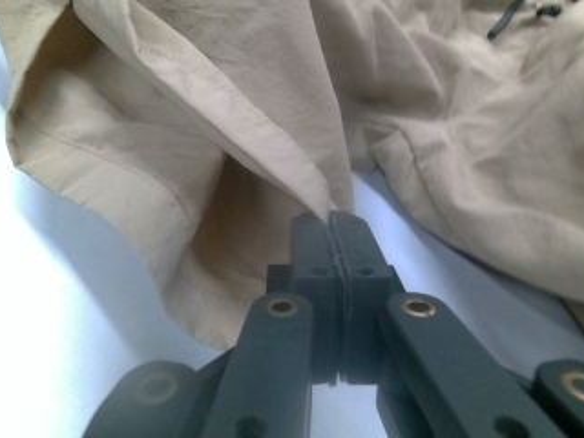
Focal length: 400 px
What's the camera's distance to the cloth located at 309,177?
4.5 inches.
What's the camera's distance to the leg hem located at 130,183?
4.6 inches.
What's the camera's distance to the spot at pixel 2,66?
9.4 inches.
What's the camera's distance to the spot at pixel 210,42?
4.9 inches.
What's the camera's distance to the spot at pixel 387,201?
7.8 inches.
